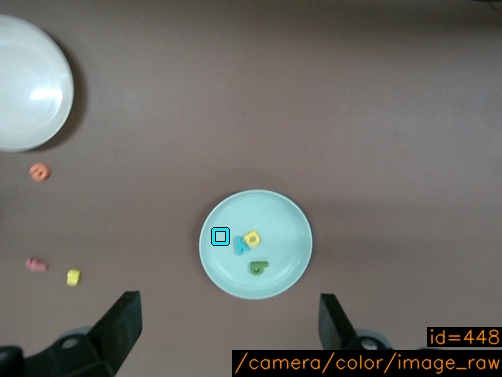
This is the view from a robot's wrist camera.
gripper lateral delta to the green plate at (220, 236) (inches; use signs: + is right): -1.8
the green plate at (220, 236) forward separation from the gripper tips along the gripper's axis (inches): 14.8
